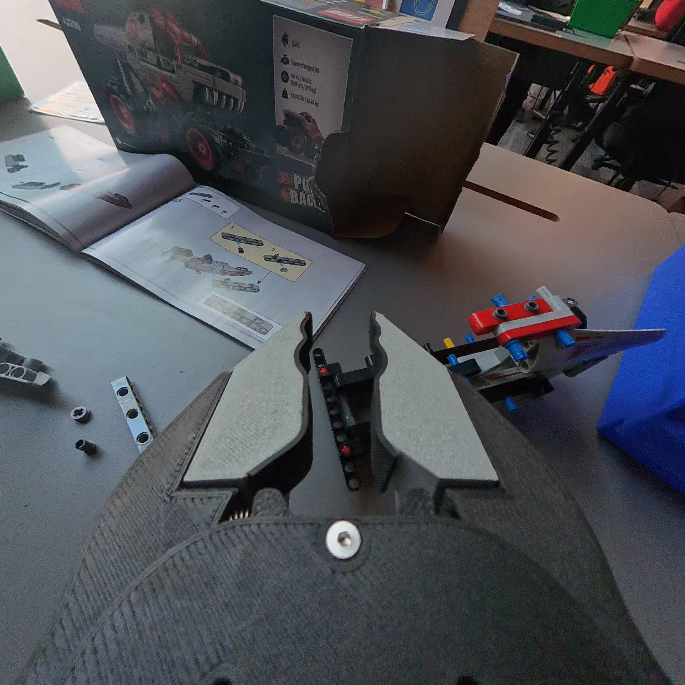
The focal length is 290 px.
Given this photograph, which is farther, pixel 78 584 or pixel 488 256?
pixel 488 256

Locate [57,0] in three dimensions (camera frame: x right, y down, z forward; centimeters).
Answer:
(-21.8, -26.2, 22.0)

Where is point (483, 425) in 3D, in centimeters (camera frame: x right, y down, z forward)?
(3.8, 2.2, 7.6)

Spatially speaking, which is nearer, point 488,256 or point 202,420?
point 202,420

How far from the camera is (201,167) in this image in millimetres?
283

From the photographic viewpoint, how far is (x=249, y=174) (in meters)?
0.267

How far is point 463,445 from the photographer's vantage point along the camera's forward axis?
71mm

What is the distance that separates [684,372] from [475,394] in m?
0.163

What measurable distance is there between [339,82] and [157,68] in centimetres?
15.6

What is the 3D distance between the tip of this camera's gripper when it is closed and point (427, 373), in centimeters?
6.9

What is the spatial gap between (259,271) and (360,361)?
0.115 meters

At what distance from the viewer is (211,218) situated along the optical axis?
262 millimetres

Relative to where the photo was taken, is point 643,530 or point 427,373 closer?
point 427,373

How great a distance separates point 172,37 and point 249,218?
0.126 meters

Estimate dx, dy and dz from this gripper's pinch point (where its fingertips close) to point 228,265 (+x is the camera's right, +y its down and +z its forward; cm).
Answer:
(-9.5, -5.0, 8.7)

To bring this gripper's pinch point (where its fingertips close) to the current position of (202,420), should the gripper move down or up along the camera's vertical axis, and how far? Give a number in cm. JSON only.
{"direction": "down", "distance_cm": 3.5}

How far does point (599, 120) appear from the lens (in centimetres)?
134.2

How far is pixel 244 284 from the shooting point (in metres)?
0.231

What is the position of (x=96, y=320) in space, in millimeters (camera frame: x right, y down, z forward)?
(-168, -15, 197)

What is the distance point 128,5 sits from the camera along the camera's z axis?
0.668 feet

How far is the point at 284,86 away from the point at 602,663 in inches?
11.26

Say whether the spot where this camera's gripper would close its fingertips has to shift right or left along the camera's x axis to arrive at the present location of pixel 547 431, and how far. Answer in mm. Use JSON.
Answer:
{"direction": "right", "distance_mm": 140}

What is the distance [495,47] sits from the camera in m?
0.200

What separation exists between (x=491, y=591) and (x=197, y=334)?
205 mm

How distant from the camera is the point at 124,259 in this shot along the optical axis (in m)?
0.221

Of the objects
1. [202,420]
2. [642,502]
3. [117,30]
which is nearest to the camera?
[202,420]

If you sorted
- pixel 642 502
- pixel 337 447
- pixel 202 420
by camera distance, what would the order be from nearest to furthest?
pixel 202 420
pixel 337 447
pixel 642 502
